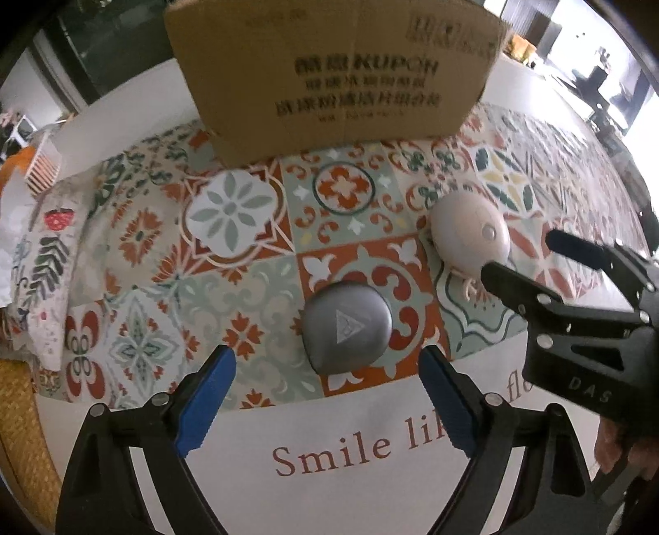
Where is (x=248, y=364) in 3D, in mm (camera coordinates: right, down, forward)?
(-52, 56, 156)

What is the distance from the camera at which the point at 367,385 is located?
154 millimetres

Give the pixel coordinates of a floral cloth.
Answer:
[35, 263]

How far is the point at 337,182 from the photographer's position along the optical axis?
193 millimetres

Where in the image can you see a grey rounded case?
(347, 326)

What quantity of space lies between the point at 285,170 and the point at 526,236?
23.4cm

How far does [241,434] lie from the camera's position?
14.3cm

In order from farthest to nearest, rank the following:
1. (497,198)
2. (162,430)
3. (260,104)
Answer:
(497,198) > (260,104) > (162,430)

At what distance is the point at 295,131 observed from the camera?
171 millimetres

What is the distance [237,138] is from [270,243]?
0.280 feet

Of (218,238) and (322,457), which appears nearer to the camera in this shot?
(322,457)

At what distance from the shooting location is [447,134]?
0.204 m

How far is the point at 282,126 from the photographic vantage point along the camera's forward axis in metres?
0.162

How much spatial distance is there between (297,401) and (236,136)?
19.1 centimetres

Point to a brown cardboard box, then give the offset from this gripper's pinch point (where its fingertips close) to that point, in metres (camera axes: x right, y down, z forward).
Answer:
[330,74], offset (0.003, -0.167, -0.007)

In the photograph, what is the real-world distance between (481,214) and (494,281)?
0.063m

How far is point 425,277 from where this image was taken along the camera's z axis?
0.571 ft

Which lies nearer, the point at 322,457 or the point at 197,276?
the point at 322,457

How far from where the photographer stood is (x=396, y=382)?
0.509ft

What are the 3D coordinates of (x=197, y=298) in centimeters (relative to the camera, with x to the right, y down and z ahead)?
(-9.3, 1.4, 16.7)
